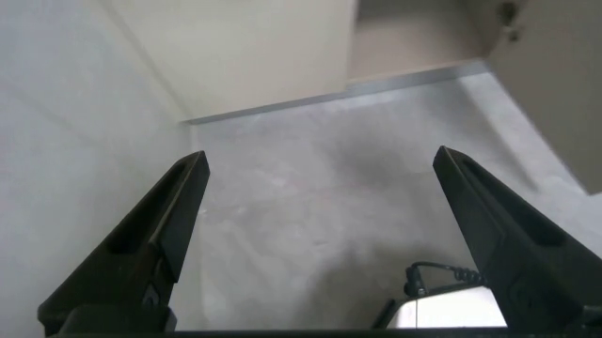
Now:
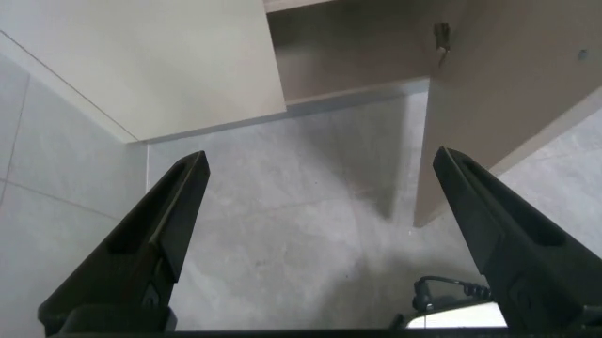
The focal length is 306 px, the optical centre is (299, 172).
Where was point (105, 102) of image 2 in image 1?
[173, 75]
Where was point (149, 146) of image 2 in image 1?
[194, 127]
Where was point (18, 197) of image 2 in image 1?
[109, 167]
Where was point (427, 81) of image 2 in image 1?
[479, 63]
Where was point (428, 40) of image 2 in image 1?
[486, 22]
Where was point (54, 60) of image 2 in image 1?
[137, 26]
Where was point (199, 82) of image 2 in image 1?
[270, 56]
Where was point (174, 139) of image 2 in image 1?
[220, 120]
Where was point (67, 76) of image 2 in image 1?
[144, 44]
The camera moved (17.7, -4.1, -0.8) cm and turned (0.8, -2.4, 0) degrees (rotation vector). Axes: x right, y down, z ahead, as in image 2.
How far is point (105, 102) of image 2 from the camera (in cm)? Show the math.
Match in image 1: (173, 75)
Lens distortion: small
Without the rotation = (173, 75) rotated by (-0.8, 2.4, 0) degrees = (188, 81)
Disparity in x = 188 - 105 = 83 px
Pixels from centre = 188 - 299 = -111 px
Depth = (focal length * move right - pixels from centre * move ahead) / disparity = (306 * 17.7 - (-111) * (-0.8)) / 83 = (5416.2 - 88.8) / 83 = 5327.4 / 83 = 64.2 cm
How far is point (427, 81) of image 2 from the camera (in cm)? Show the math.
Match in image 1: (479, 63)
Lens distortion: small
Without the rotation = (479, 63) rotated by (-0.8, 2.4, 0) degrees = (496, 65)
Disparity in x = 496 - 427 = 69 px
Pixels from centre = 496 - 299 = 197 px
Depth = (focal length * move right - pixels from centre * move ahead) / disparity = (306 * 17.7 - 197 * (-0.8)) / 69 = (5416.2 - (-157.6)) / 69 = 5573.8 / 69 = 80.8 cm
